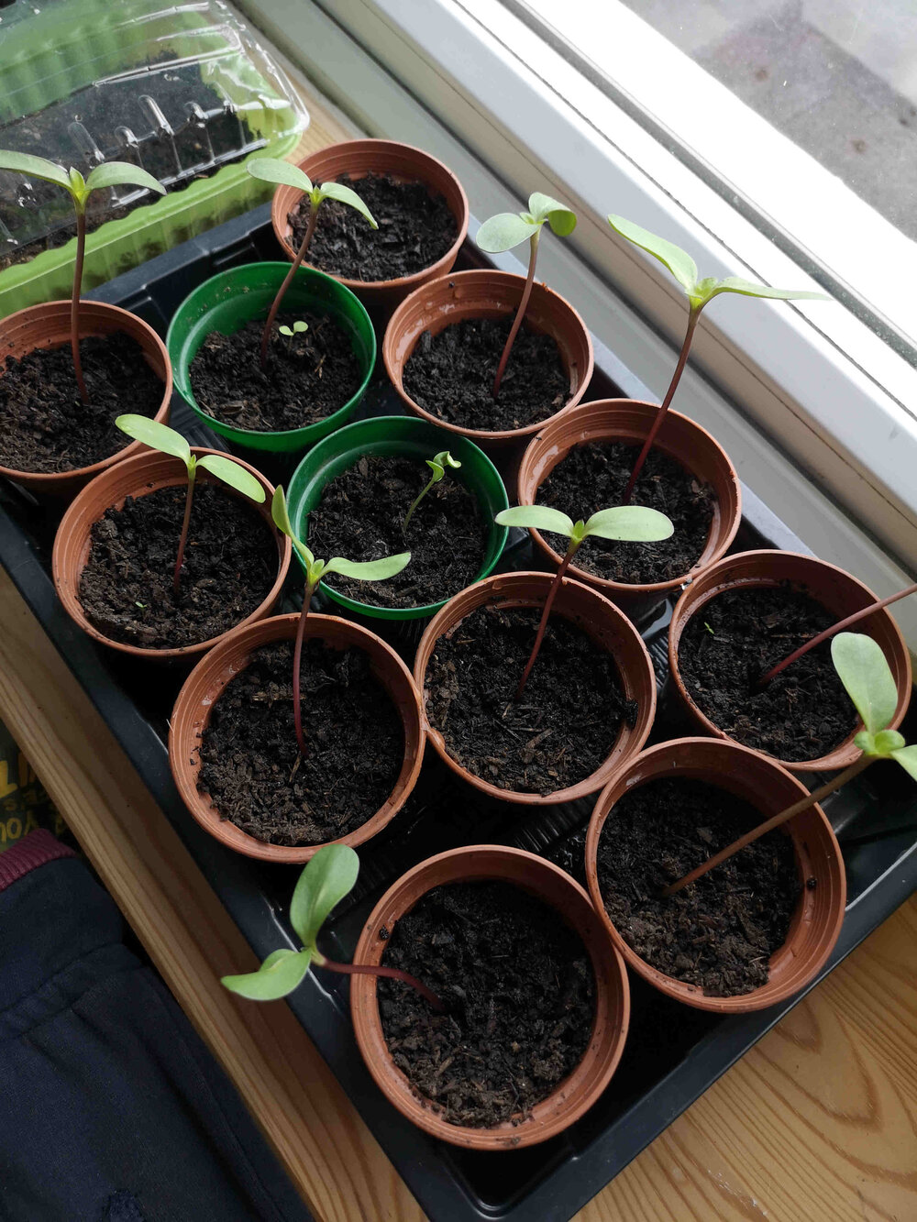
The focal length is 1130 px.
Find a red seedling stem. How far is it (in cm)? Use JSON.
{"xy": [769, 824], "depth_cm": 33.8}
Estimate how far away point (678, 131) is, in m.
0.515
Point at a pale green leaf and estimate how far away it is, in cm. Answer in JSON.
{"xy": [322, 888], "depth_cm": 31.1}
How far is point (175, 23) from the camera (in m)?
0.556
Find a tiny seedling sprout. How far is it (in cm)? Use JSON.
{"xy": [696, 304], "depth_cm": 38.4}
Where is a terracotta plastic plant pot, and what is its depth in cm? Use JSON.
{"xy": [602, 972], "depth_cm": 36.3}
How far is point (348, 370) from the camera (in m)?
0.486
